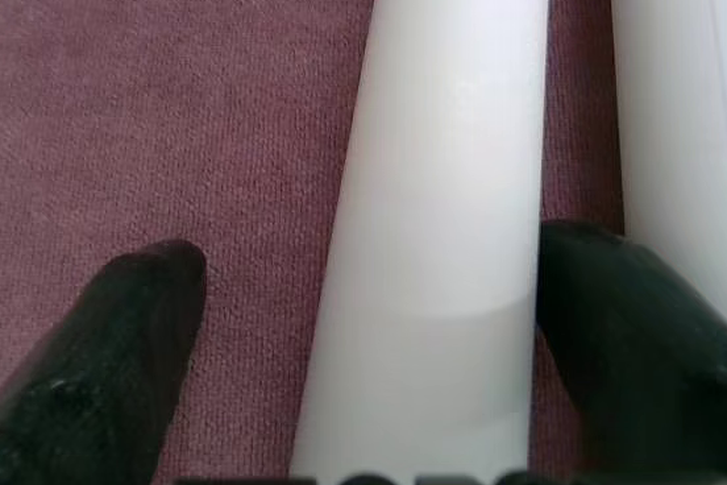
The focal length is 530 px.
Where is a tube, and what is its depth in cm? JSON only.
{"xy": [416, 388], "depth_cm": 7.5}
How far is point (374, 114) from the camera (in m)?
0.093
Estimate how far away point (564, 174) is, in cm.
10.9
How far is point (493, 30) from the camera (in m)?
0.092
